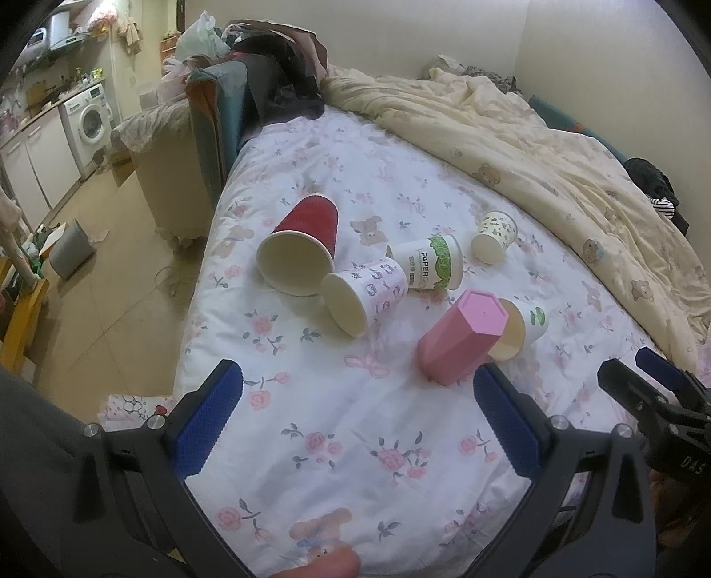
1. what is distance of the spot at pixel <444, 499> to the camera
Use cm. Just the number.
17.6
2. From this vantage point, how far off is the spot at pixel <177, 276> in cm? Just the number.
87.5
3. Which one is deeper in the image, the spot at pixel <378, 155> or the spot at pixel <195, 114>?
spot at pixel <378, 155>
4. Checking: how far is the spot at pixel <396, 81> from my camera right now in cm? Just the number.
105.2
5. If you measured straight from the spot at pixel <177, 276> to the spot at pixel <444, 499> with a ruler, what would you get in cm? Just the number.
105.5
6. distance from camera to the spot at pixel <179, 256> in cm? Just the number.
92.8
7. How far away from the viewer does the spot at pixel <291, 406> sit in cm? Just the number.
21.9
